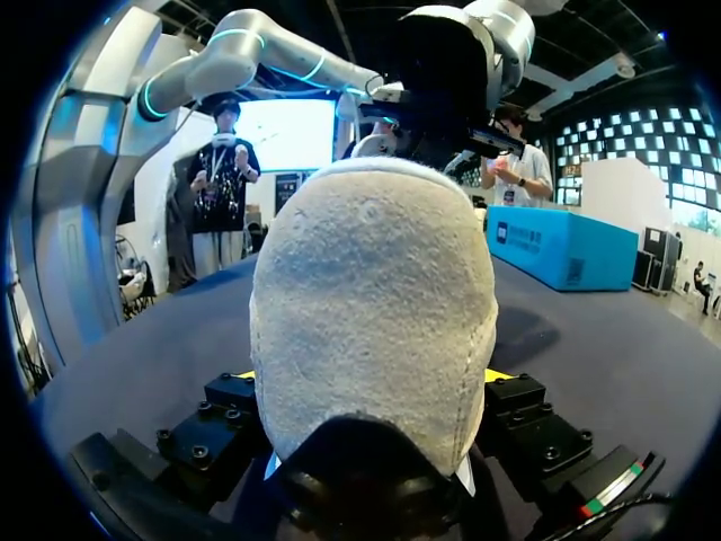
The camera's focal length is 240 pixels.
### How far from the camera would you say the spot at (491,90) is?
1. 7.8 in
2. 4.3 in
2

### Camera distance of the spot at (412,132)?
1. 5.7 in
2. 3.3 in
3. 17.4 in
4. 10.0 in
1

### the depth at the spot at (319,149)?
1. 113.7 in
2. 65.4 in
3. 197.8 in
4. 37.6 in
2

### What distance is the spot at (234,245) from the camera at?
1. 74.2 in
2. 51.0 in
2

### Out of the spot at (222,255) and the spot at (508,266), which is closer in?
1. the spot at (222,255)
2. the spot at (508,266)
2

